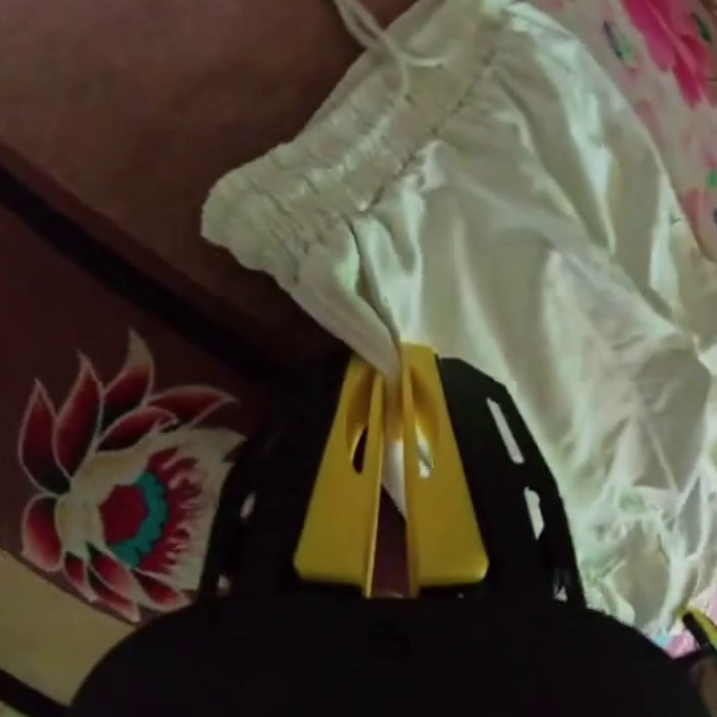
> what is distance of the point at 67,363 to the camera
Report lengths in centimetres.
15.6
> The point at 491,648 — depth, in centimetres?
4.4
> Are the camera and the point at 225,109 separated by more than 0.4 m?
no
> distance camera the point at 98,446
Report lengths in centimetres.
16.4
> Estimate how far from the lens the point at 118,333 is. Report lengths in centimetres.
16.4
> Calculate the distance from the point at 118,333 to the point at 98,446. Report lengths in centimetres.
5.8
